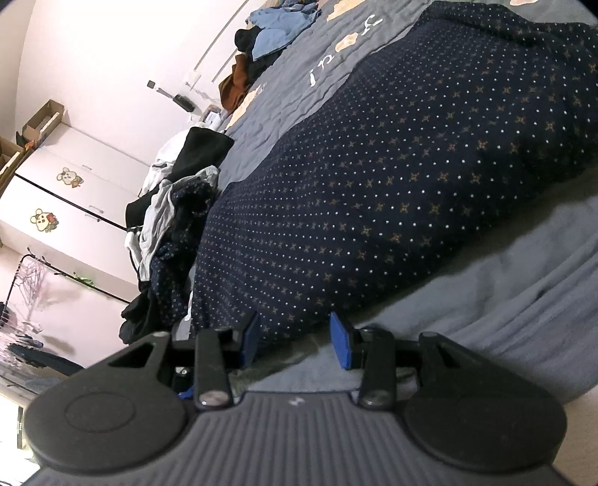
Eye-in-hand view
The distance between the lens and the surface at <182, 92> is 1.744 metres.
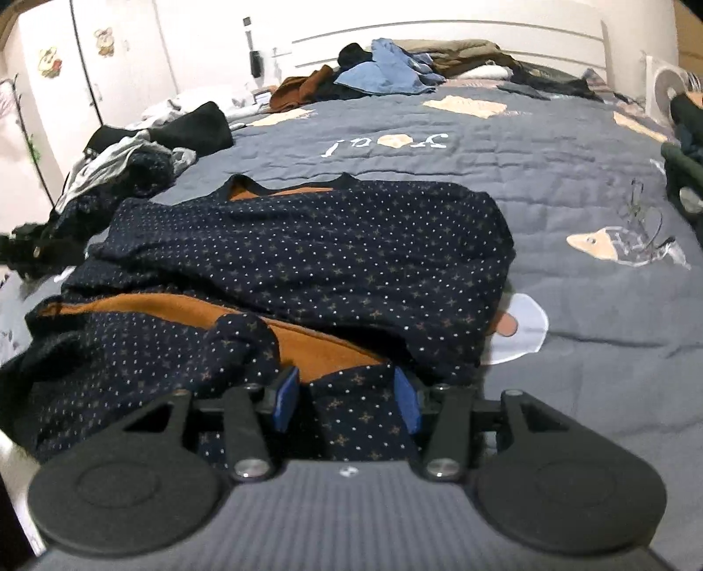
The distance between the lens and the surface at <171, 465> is 0.052 metres.
